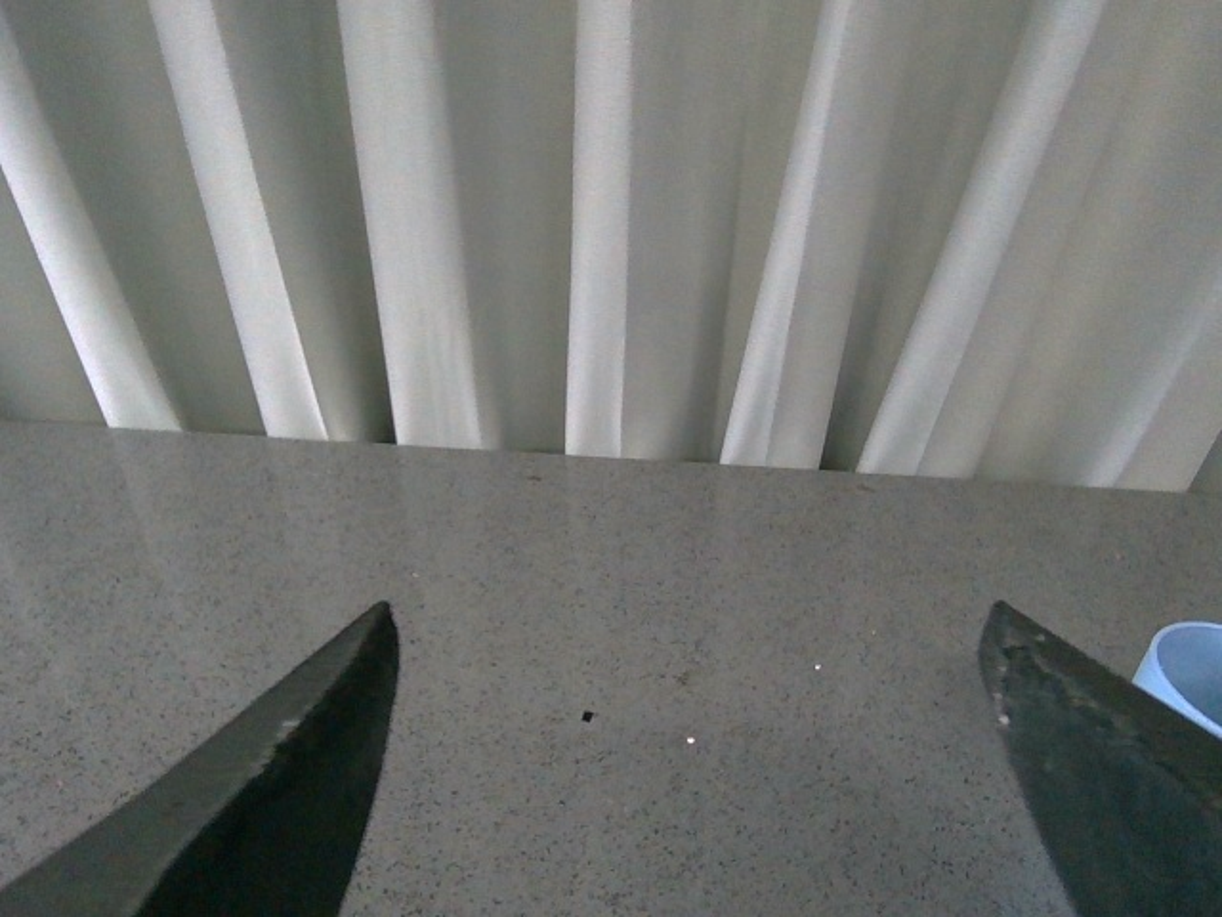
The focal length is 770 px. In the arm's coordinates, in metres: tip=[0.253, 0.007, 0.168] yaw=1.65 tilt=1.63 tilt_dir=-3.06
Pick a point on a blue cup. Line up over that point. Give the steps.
Blue cup: at (1190, 677)
Spot straight below the gripper: below the picture
Offset right in the picture ≈ 0.279 m
Offset up in the picture ≈ 0.202 m
Picture right, in the arm's axes = (cos(yaw), sin(yaw)) = (cos(1.65), sin(1.65)) = (-0.079, 0.997)
Picture up, in the arm's axes = (-sin(yaw), cos(yaw)) = (-0.997, -0.079)
Move = offset right · picture right + offset up · picture up = 0.279 · (-0.079, 0.997) + 0.202 · (-0.997, -0.079) = (-0.223, 0.262) m
Target = tip + move = (0.253, 0.007) + (-0.223, 0.262) = (0.030, 0.269) m
Distance to move = √((-0.223)² + 0.262²) = 0.344 m
Lined up before the move (within 0.02 m)? 0.344 ≥ 0.02, so no
